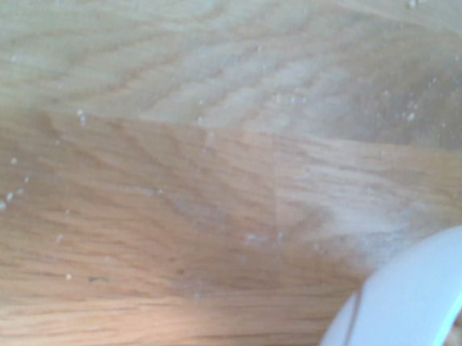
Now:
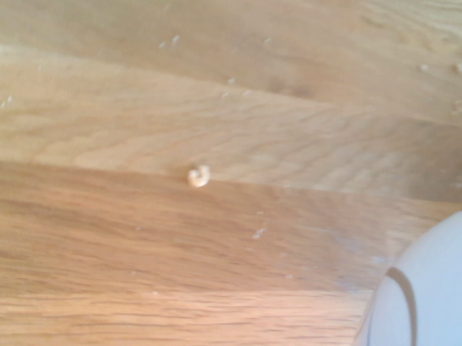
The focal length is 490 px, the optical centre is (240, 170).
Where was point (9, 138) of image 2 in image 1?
out of view
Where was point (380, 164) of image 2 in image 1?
[275, 80]
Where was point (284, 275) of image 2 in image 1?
[61, 276]
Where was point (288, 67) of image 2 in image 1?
out of view
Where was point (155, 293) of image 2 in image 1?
out of view
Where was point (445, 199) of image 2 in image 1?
[385, 139]
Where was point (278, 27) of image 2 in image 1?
out of view
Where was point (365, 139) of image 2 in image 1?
[251, 37]
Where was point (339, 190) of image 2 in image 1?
[192, 123]
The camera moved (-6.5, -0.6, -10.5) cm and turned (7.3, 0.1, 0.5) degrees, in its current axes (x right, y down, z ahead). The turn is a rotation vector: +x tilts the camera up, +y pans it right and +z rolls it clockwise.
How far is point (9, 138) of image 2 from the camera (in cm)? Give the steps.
Same point in image 1: out of view, so can't triangulate
Depth by eye ≈ 19.0 cm
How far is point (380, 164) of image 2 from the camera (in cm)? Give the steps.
Same point in image 1: (275, 80)
Lens distortion: small
Corrected for the turn = (275, 80) rotated by (-7.3, -0.1, -0.5) degrees = (273, 143)
Parallax in x = 273 - 380 = -107 px
Pixels from centre = 273 - 240 = 33 px
Depth = (focal length · move right - pixels from centre · move ahead) / parallax = (490 · (-6.5) - 33 · (-10.5)) / (-107) = (-3185 - (-346.5)) / (-107) = -2838.5 / (-107) = 26.5 cm
